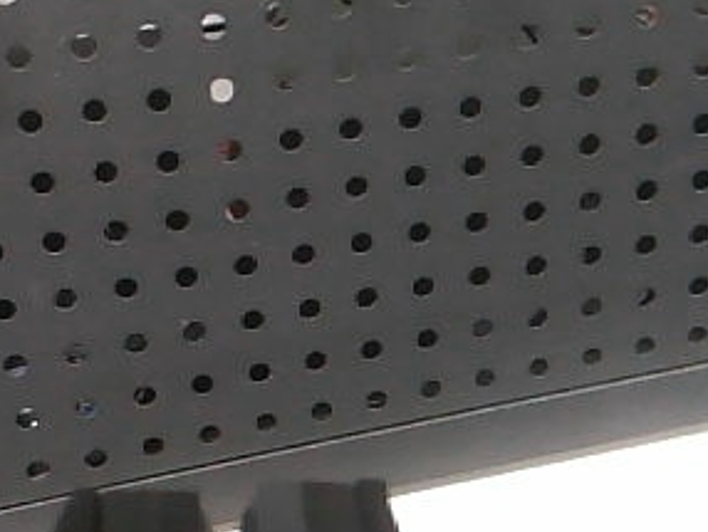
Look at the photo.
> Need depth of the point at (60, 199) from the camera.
298 millimeters.
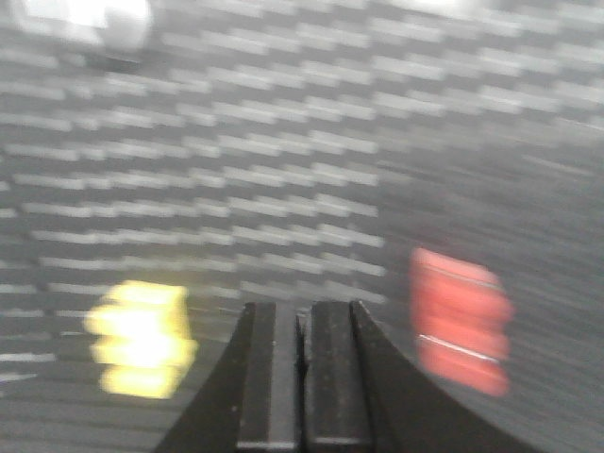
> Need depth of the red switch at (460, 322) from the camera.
231 millimeters.
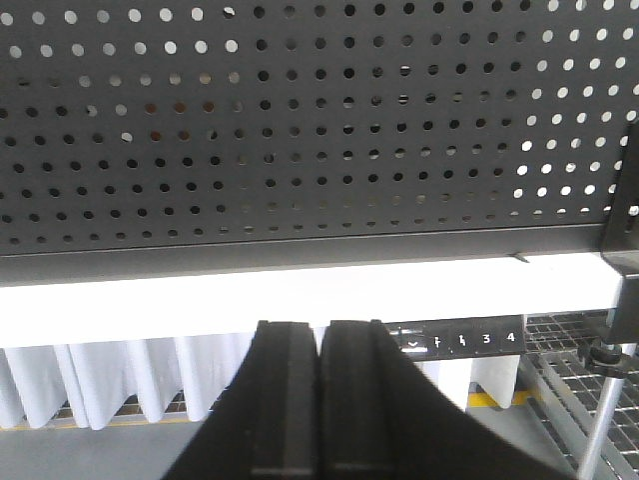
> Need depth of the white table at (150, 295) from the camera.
319 millimeters.
